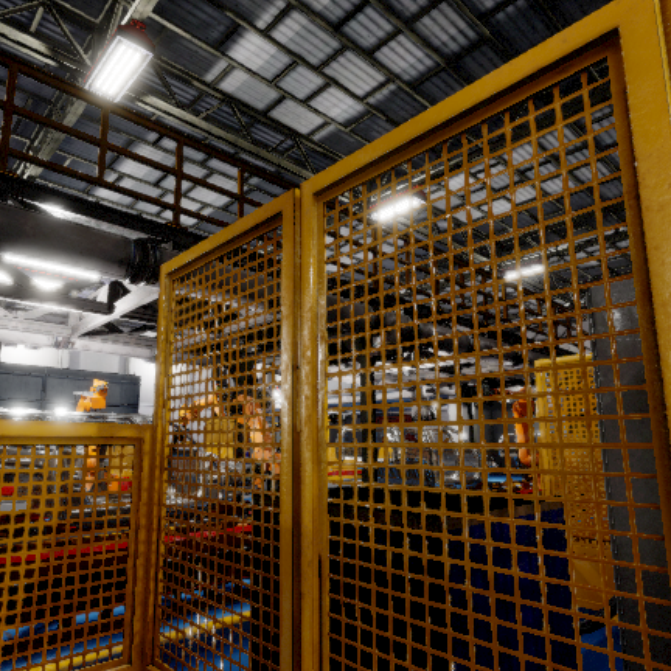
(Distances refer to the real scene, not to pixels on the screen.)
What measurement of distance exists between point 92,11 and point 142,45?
2.14 meters

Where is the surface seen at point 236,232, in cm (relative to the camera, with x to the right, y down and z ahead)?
(-38, -39, 188)

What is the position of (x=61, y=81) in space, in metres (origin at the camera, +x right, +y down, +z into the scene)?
(-3.16, -2.89, 5.61)

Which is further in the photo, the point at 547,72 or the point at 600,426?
the point at 600,426

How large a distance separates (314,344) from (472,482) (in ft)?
39.9

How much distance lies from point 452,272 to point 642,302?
403 mm

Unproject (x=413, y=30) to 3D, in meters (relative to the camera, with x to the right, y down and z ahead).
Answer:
(1.43, -5.76, 9.88)

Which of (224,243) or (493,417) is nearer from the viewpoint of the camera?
(224,243)

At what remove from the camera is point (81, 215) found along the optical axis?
5.51m

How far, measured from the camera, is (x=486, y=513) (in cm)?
107

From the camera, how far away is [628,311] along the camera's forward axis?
97.5 inches

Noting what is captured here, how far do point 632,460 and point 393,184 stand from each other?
1822mm

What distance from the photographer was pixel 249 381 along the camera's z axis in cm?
1191

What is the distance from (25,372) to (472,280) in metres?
21.6

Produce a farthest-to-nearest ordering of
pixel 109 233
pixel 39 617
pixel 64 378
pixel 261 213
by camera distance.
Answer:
pixel 64 378 → pixel 109 233 → pixel 39 617 → pixel 261 213

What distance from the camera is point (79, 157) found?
13.3 m

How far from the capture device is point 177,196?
6.47 metres

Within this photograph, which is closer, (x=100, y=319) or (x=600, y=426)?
(x=600, y=426)

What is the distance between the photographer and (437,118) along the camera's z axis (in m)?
1.29

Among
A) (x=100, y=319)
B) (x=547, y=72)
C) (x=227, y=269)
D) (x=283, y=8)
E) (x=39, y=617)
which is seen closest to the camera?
(x=547, y=72)

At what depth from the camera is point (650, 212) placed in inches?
36.4

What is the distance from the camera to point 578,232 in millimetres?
19326

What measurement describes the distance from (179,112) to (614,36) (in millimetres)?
10716
